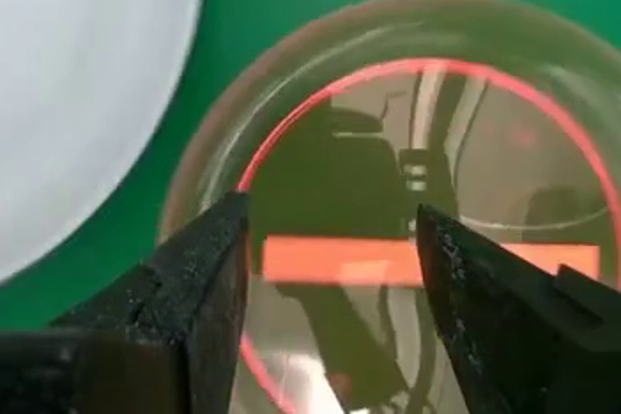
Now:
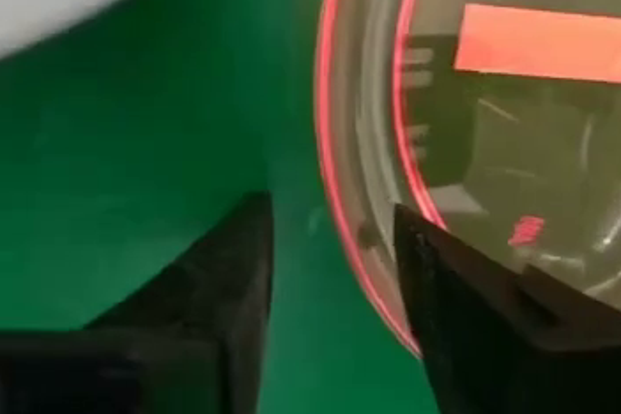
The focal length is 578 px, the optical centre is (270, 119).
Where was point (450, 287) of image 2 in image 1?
on the gripper
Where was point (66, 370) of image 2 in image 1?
on the gripper
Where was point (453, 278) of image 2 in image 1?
on the gripper
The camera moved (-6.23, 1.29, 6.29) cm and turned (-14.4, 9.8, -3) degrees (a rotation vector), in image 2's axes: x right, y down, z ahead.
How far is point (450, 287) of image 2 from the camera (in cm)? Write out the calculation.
Match in image 1: it moves with the camera, so can't triangulate
Depth by eye ≈ 7.8 cm
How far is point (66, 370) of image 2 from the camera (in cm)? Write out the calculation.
Match in image 1: it moves with the camera, so can't triangulate
Depth by eye ≈ 3.7 cm
